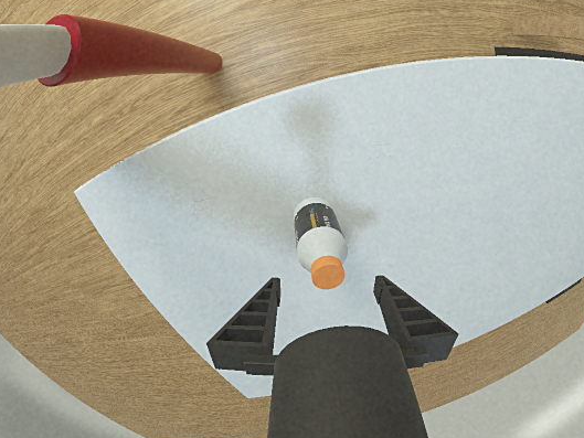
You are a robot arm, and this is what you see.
- How far off is the bottle seen at (320, 242) from the hand's fingertips?
A) 7.8 centimeters B) 23.1 centimeters C) 39.7 centimeters D) 13.4 centimeters
- A) 7.8 centimeters
- vertical distance from gripper axis to the spot at pixel (404, 156) (gripper frame)?
A) down: 6.5 centimeters B) up: 6.5 centimeters
- B) up: 6.5 centimeters
- Tell me how much farther the gripper must advance to line up with the spot at pixel (404, 156).
A) 16.4 centimeters B) 10.3 centimeters
- A) 16.4 centimeters
- The spot at pixel (354, 227), relative to the gripper: left side or right side?
A) right B) left
- A) right
- Range to the spot at pixel (354, 227)?
A) 19.1 centimeters B) 34.5 centimeters C) 62.5 centimeters
- B) 34.5 centimeters
